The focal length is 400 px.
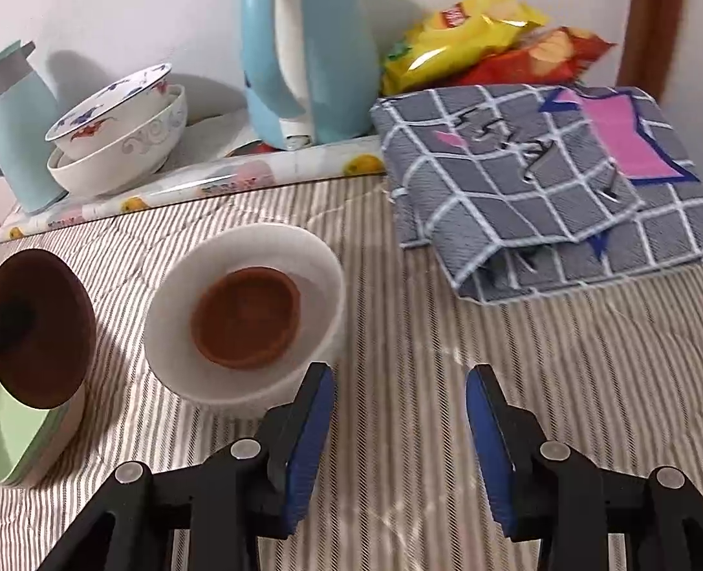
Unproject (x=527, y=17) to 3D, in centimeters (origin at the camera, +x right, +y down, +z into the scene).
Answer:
(16.1, -25.8, 29.1)

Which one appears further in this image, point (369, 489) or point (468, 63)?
point (468, 63)

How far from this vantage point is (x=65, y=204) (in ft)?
1.338

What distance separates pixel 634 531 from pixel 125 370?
0.316 m

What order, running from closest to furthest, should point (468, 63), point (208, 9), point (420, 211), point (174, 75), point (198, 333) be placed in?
point (198, 333)
point (420, 211)
point (468, 63)
point (208, 9)
point (174, 75)

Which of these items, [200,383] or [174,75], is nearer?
[200,383]

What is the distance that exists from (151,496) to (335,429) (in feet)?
0.535

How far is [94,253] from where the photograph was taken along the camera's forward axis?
14.16 inches

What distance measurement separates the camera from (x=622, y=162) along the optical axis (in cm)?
24.9

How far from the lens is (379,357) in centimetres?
24.5

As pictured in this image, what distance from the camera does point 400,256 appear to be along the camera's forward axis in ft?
0.958

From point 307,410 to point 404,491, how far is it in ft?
0.437

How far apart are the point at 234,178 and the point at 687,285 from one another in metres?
0.403

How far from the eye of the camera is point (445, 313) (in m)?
0.256

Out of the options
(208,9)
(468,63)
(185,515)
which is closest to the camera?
(185,515)

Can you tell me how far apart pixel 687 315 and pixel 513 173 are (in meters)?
0.174

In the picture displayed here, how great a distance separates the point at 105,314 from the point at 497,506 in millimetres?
344

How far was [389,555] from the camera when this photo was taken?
0.173 meters

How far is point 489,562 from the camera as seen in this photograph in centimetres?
16.1

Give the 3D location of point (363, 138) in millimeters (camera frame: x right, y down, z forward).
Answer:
(9, -134, 346)

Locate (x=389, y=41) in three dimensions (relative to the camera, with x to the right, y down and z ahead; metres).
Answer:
(0.039, -0.302, 0.425)

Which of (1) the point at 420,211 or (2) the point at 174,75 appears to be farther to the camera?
(2) the point at 174,75

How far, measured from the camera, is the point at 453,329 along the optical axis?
0.248 metres
